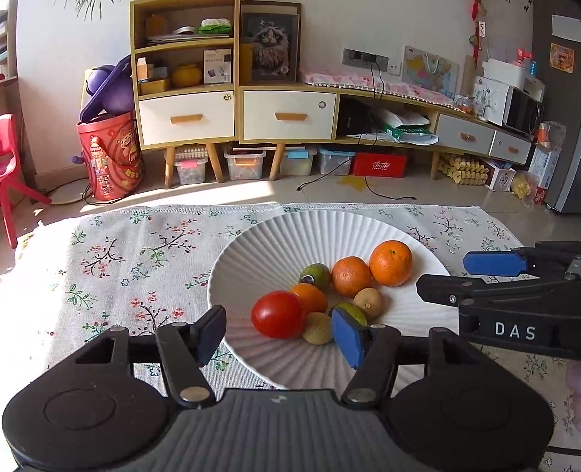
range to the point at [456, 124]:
116cm
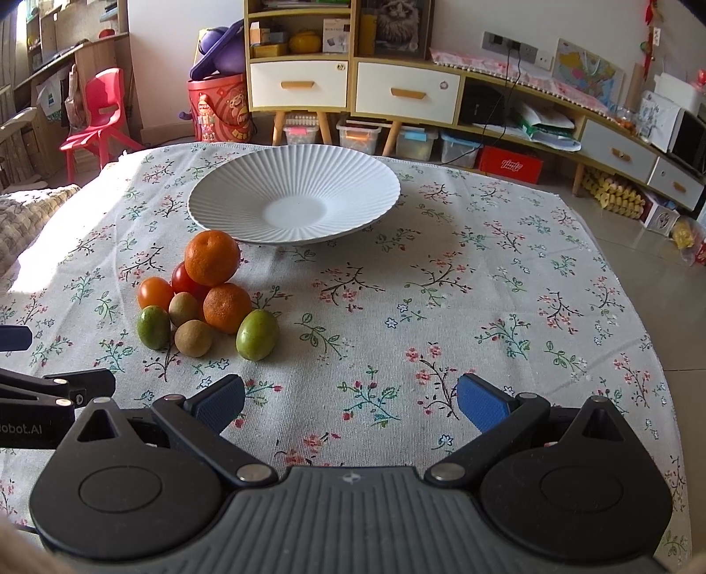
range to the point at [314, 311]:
24cm
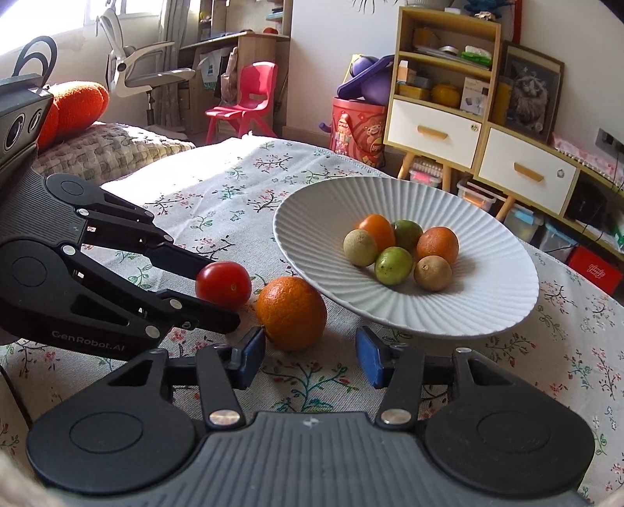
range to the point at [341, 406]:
14cm
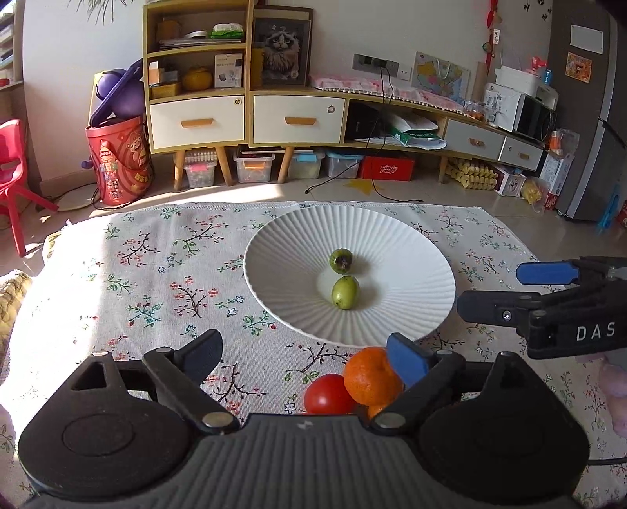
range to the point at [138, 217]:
35cm
